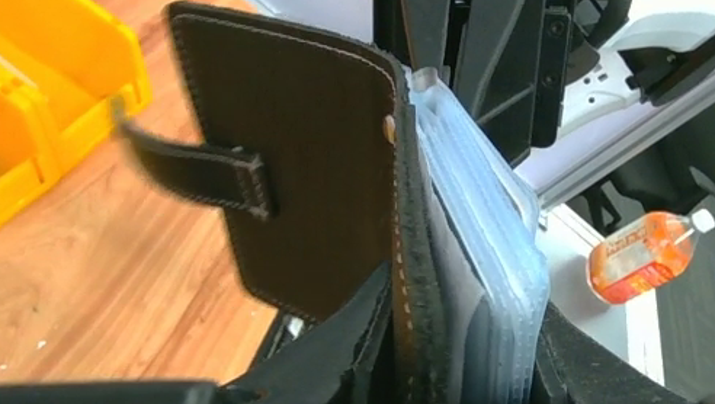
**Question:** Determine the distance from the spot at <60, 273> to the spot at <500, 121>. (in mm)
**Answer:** 409

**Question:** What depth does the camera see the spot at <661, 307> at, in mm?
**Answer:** 2858

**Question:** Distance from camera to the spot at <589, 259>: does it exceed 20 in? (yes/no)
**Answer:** yes

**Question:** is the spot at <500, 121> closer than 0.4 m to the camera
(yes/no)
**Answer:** yes

